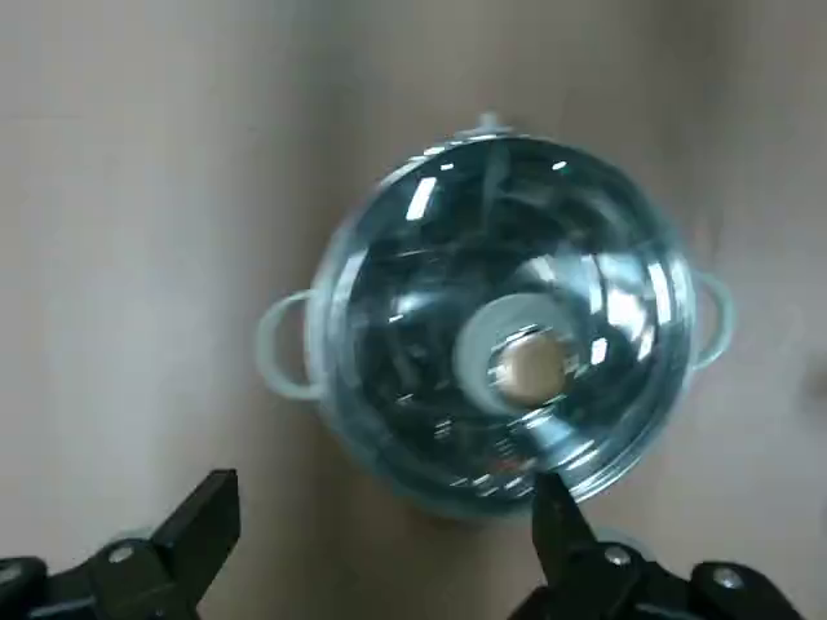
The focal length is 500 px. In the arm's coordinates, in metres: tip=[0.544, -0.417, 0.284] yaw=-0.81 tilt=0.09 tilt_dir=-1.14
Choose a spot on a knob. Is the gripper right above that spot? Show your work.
Knob: pixel (525, 367)
Going straight down, the gripper lands at: (384, 347)
Gap right in the image ≈ 0.068 m
Gap up in the image ≈ 0.012 m (as if seen from straight overhead; perspective puts the point's pixel below the landing spot)
Image right, in the arm's axes = (cos(yaw), sin(yaw)) = (cos(-0.81), sin(-0.81)) = (0.689, -0.724)
Image up, in the arm's axes = (-sin(yaw), cos(yaw)) = (0.724, 0.689)
Move = gap right × image right + gap up × image up = 0.068 × (0.689, -0.724) + 0.012 × (0.724, 0.689) = (0.056, -0.041) m
Target = tip + move = (0.544, -0.417) + (0.056, -0.041) = (0.600, -0.458) m
Length of the move = √(0.056² + (-0.041)²) = 0.069 m
Lined up (within 0.02 m)? 0.069 ≥ 0.02, so no
